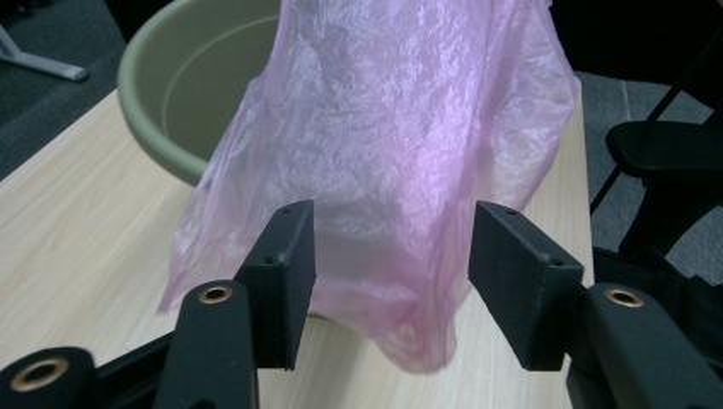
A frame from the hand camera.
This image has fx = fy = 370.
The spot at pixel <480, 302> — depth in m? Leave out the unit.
0.323
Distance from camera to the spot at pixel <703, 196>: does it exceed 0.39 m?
yes
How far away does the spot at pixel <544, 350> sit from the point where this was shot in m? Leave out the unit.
0.077
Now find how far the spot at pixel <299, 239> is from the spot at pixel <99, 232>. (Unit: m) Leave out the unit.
0.364
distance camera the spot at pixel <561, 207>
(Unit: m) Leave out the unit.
0.390
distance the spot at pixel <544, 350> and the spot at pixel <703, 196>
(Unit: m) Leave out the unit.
0.595
